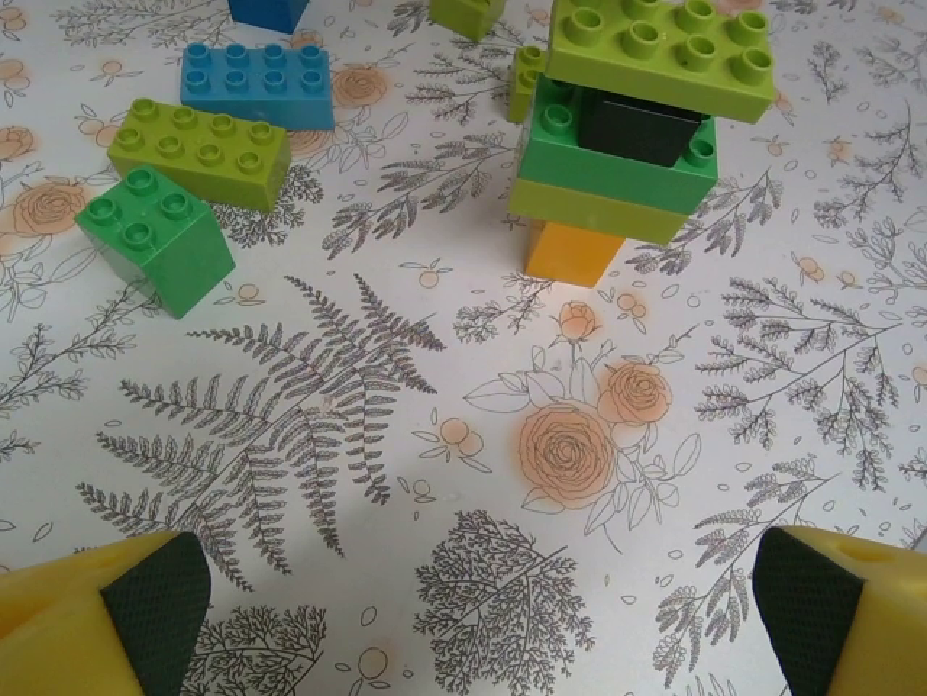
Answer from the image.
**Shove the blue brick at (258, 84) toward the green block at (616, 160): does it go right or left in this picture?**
Right.

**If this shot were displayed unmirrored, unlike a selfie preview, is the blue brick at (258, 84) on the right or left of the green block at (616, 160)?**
Left.

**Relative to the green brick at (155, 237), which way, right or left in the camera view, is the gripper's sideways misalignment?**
Right.

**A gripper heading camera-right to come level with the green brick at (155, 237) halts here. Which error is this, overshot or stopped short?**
Overshot.

